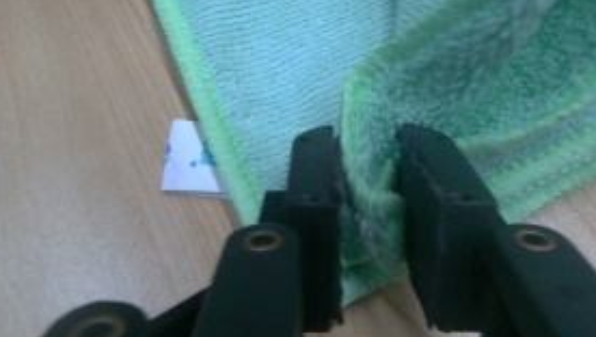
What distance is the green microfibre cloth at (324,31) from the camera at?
That's 0.133 m.
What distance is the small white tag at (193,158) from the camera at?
That's 0.138 m.
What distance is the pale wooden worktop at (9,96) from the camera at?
That's 0.158 m.
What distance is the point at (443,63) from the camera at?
That's 0.101 m.
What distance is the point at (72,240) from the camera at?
That's 0.135 m.
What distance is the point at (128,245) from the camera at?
That's 0.132 m.
